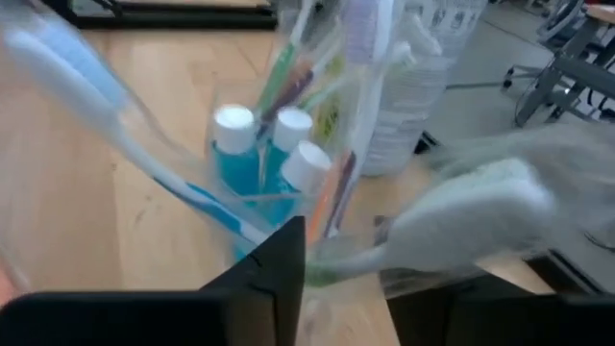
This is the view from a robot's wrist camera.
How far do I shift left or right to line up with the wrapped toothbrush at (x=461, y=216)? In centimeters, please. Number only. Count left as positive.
-1.8
